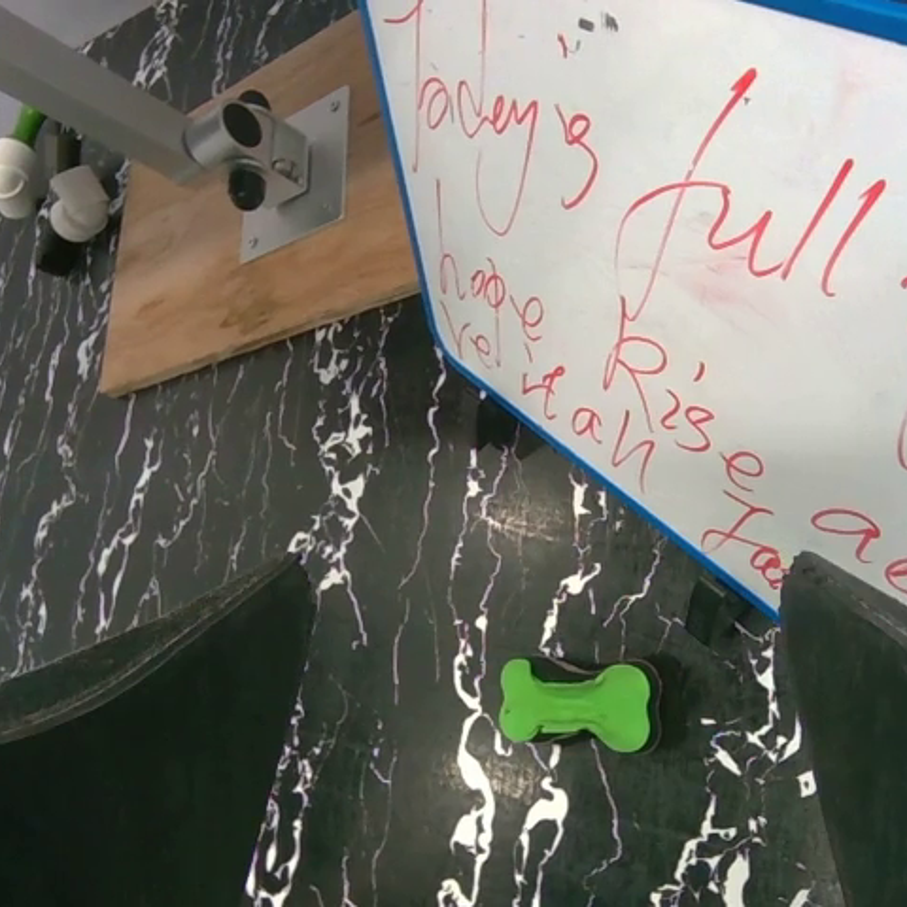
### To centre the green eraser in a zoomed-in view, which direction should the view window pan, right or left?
Right

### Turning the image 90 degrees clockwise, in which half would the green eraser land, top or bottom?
Bottom

